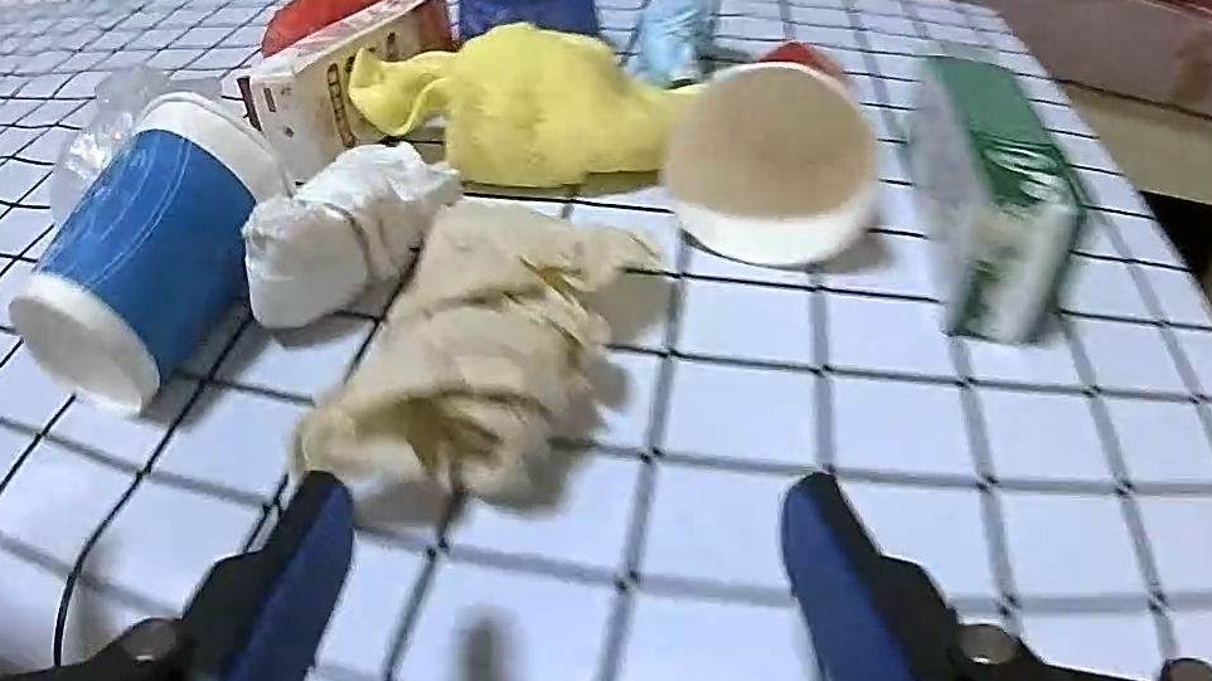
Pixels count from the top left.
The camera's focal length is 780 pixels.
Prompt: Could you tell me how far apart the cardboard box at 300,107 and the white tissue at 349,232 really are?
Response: 3.4 inches.

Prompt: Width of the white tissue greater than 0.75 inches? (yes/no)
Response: Yes.

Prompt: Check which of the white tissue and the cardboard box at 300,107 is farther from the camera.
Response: The cardboard box.

